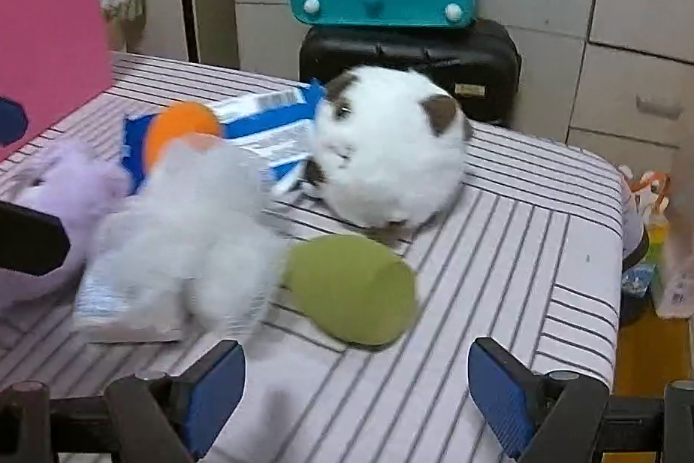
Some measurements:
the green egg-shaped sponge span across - 49 mm
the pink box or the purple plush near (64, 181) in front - The purple plush
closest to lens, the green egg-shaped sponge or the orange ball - The green egg-shaped sponge
